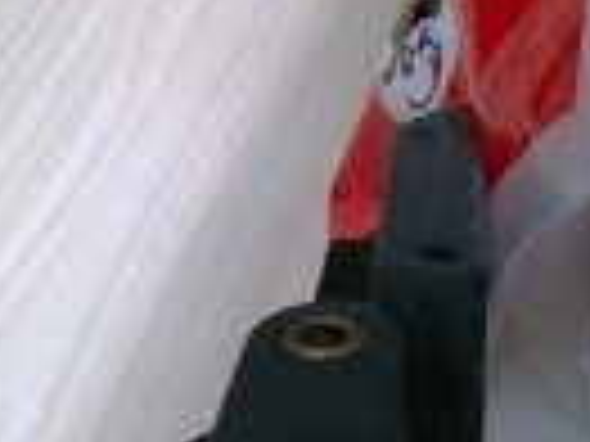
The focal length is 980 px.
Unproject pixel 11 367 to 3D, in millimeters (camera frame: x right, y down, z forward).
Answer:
(-86, 45, 328)

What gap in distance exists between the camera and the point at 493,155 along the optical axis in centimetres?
11.6

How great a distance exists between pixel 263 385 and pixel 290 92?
292 mm

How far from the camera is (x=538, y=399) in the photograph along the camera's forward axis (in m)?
0.111

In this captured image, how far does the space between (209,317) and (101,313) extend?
0.112 feet

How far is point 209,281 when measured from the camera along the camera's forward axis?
13.14 inches

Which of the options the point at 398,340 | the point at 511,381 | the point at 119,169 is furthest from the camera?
the point at 119,169

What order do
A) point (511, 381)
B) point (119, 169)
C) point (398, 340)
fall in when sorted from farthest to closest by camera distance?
point (119, 169)
point (511, 381)
point (398, 340)

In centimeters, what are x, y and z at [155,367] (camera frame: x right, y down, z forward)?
(-4.2, 4.6, 32.5)

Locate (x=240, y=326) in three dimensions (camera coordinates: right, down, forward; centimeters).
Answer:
(-1.6, 3.4, 32.7)

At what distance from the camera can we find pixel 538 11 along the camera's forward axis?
4.72 inches

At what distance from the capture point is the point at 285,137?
0.351m

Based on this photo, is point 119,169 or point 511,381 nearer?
point 511,381

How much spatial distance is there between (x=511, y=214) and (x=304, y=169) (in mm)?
240

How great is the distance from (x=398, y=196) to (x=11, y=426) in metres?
0.254

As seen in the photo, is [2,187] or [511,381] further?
[2,187]

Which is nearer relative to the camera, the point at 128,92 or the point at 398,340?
the point at 398,340

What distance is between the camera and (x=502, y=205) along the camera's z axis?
0.110 meters

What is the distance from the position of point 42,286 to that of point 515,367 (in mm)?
251

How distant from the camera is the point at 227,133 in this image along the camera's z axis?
353 mm

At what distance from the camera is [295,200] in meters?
0.342

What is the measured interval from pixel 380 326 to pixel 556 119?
43 millimetres

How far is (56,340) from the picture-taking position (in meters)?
0.331
